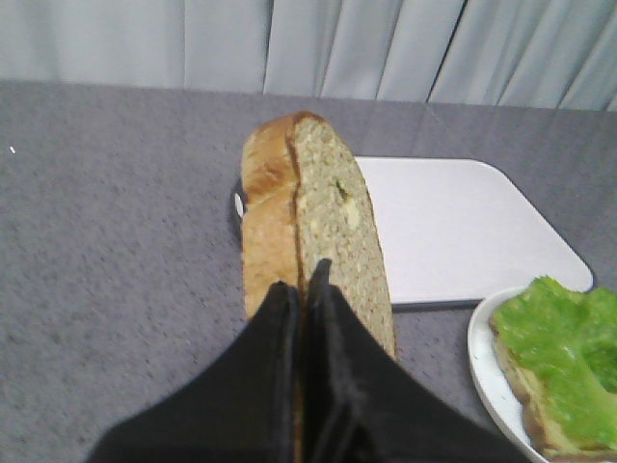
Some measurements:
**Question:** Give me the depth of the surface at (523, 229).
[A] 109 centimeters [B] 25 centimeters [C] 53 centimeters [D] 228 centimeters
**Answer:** [C] 53 centimeters

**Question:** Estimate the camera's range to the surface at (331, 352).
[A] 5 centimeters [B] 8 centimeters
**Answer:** [B] 8 centimeters

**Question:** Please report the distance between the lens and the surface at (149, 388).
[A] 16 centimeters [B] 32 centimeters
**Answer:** [B] 32 centimeters

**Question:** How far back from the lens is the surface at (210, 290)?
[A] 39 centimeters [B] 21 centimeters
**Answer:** [A] 39 centimeters

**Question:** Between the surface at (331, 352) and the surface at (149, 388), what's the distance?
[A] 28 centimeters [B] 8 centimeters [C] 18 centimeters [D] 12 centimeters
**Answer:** [A] 28 centimeters

